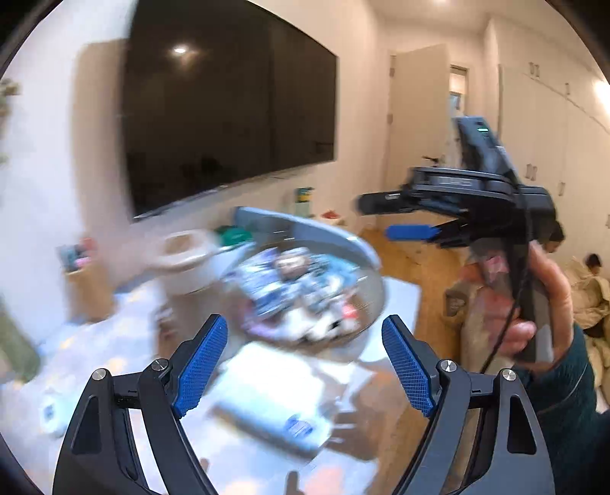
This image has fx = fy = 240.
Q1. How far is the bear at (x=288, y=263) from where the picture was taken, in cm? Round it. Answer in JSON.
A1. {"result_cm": 36}

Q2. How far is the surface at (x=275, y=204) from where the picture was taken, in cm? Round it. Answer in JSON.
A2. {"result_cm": 93}

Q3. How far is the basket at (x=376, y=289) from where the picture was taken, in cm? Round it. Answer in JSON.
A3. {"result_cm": 39}

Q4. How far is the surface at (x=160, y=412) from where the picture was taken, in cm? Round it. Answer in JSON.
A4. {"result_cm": 5}

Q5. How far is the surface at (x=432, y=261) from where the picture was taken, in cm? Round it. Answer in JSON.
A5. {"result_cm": 212}

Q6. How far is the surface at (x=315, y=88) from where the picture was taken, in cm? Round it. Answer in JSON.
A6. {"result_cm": 74}

